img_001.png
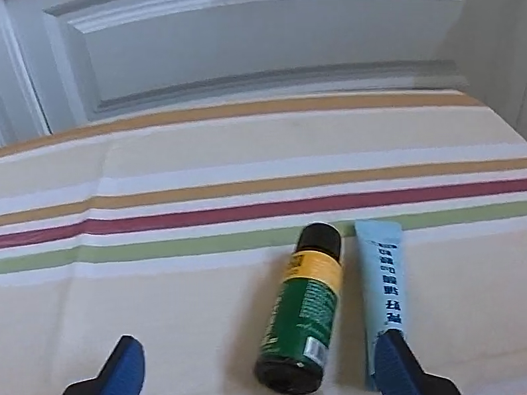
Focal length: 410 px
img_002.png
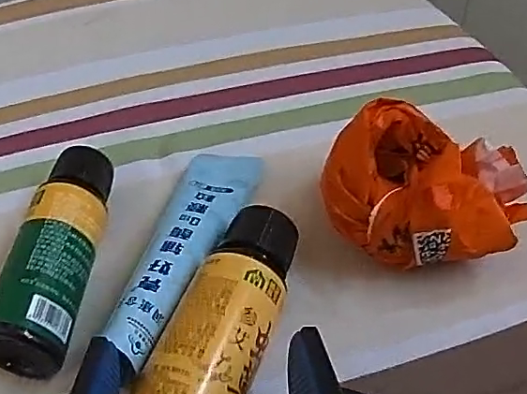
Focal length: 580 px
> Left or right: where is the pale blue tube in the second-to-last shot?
right
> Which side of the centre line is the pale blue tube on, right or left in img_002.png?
left
